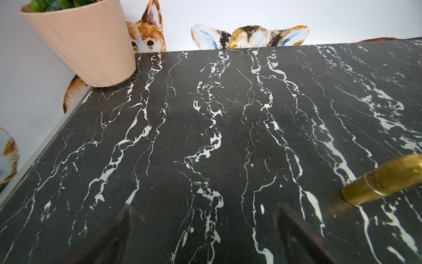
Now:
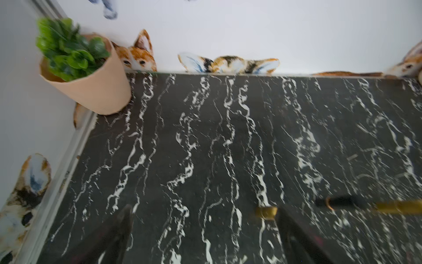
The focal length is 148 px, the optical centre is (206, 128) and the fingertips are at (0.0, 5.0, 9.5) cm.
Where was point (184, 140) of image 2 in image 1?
[205, 108]
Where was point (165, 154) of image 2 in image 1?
[179, 123]
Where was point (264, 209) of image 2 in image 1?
[356, 189]
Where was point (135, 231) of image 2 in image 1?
[130, 237]
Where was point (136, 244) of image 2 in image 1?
[129, 261]
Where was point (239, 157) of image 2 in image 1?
[287, 122]
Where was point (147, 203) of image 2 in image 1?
[152, 189]
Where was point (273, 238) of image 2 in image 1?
[397, 242]
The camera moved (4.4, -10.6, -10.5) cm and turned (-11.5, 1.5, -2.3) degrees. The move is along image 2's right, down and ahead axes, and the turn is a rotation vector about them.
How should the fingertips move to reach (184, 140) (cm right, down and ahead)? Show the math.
Match in image 1: (205, 108)
Lens distortion: small
Corrected for the turn = (205, 108) rotated by (11.5, -1.5, 2.3) degrees = (202, 76)
Parallax in y = 76 - 140 = -64 px
Pixels from centre = 76 - 128 = -52 px
Depth = (focal length × move down - pixels from centre × move ahead) / parallax = (148 × (-10.6) - (-52) × (-10.5)) / (-64) = (-1568.8 - 546) / (-64) = -2114.8 / (-64) = 33.0 cm
Right of the camera ≈ -4.8 cm
Down from the camera ≈ 2.5 cm
Offset = (right, down, depth) - fingertips = (-4.8, 2.5, 33.0) - (0.0, 5.0, 9.5) = (-4.8, -2.5, 23.5) cm
Is that point where the fingertips would close? no
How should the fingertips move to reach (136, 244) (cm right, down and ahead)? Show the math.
Match in image 1: (129, 261)
Lens distortion: small, but non-square pixels can throw off triangulation
Depth by eye ≈ 25.4 cm
Right of the camera ≈ -12.1 cm
Down from the camera ≈ 18.6 cm
Offset = (right, down, depth) - fingertips = (-12.1, 18.6, 25.4) - (0.0, 5.0, 9.5) = (-12.1, 13.6, 15.9) cm
Is that point where the fingertips would close? no
